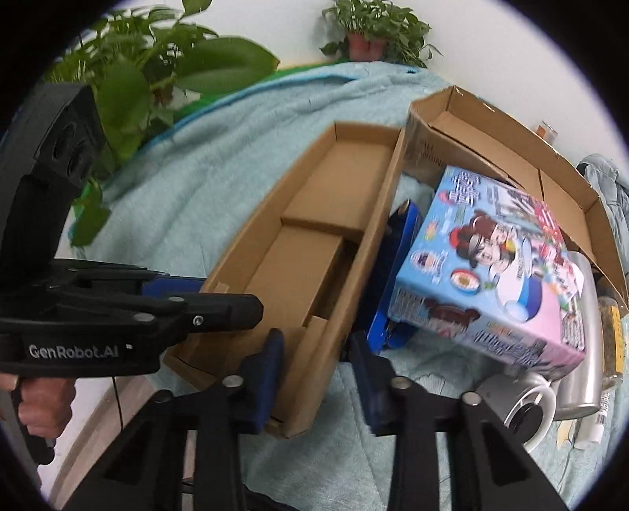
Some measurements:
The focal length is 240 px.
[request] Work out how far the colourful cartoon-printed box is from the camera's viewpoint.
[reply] ~12.5 centimeters
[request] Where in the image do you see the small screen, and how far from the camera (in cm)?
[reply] I can't tell, because I don't see any small screen.
